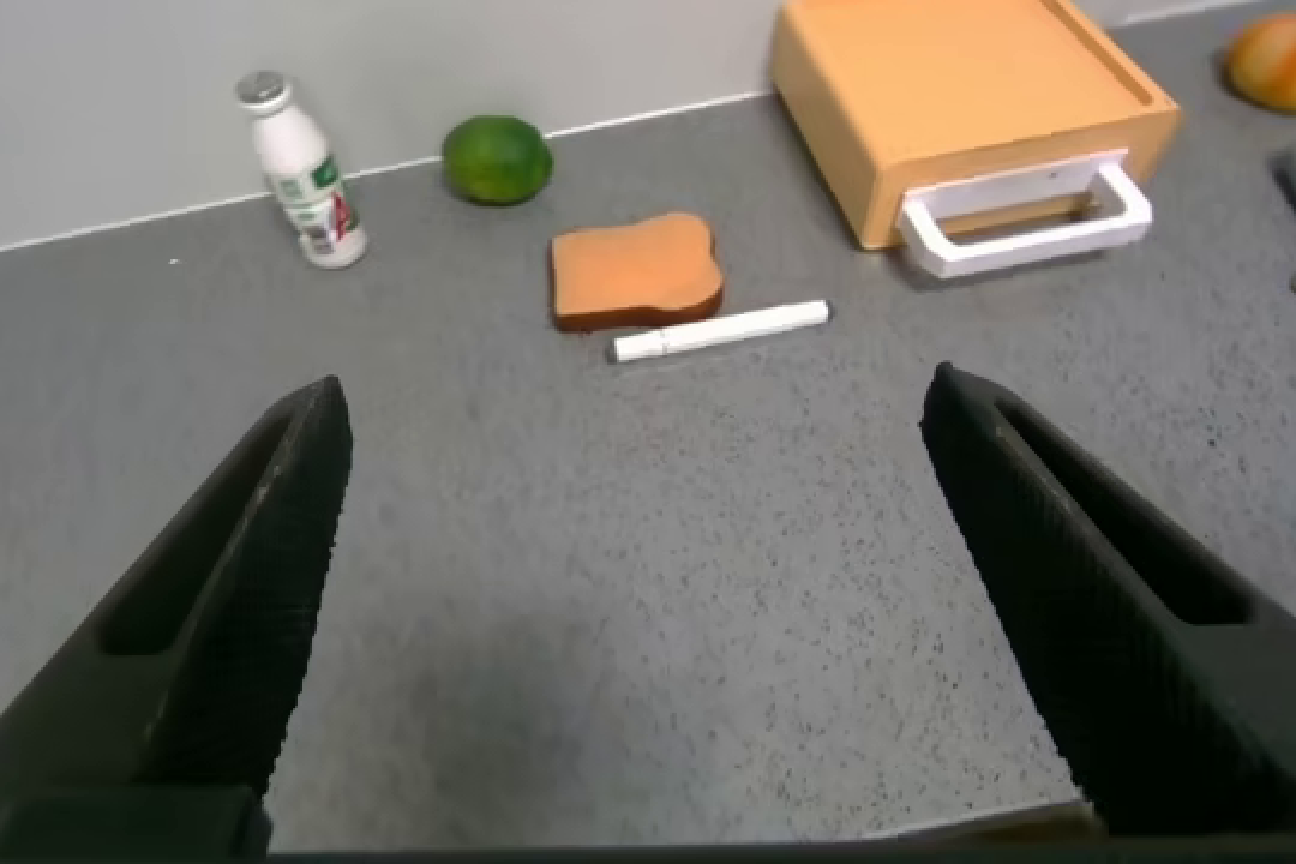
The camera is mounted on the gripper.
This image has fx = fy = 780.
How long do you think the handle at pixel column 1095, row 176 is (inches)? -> 6.0 in
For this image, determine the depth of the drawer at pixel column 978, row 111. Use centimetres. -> 51.0 cm
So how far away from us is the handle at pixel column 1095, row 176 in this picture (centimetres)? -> 50.9 cm
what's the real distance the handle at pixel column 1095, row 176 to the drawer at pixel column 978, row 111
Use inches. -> 3.5 in
